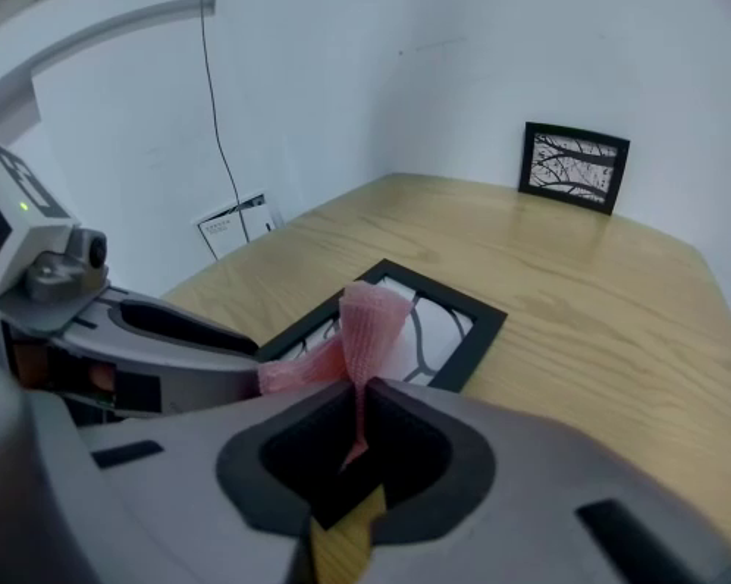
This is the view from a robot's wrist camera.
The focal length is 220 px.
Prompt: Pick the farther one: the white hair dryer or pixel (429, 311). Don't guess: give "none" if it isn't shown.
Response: none

Prompt: Kindly provide the distance between pixel (511, 327) and the pink cloth @ (366, 325). Report lengths in centimeters. Don't guess: give "none" if it isn't shown.
Response: 10.6cm.

